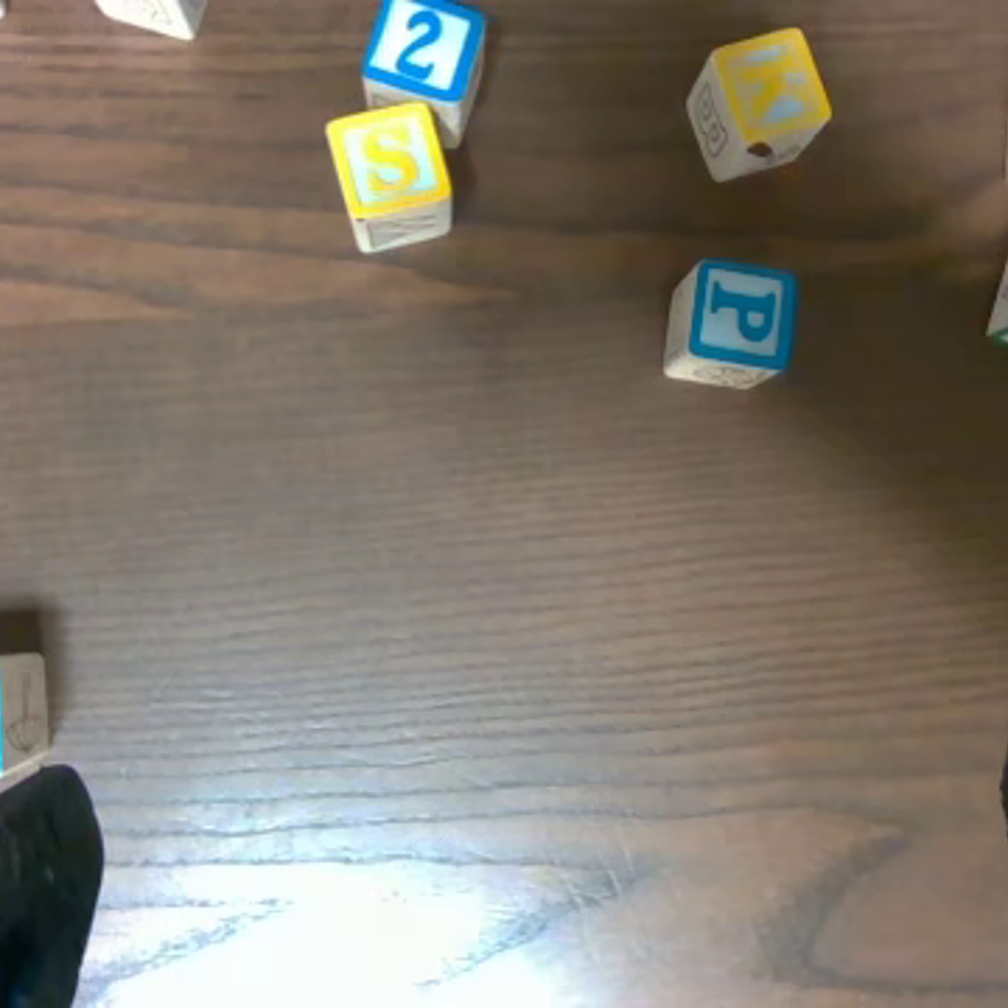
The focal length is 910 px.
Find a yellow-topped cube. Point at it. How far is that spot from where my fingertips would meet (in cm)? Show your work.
Where the fingertips would meet: at (535, 834), depth: about 9.5 cm
Yellow-topped cube: at (382, 141), depth: about 25.6 cm
Forward = object depth - fingertip depth = 25.6 - 9.5 = 16.1 cm
Right of the fingertips: about -4.4 cm
Down from the fingertips: about -13.6 cm
Straight-line distance = sqrt(forward^2 + right^2 + down^2) = sqrt(16.1^2 + (-4.4)^2 + (-13.6)^2) = 21.5 cm
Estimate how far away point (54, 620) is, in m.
0.267
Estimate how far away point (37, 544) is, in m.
0.268
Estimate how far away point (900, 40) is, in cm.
30.8
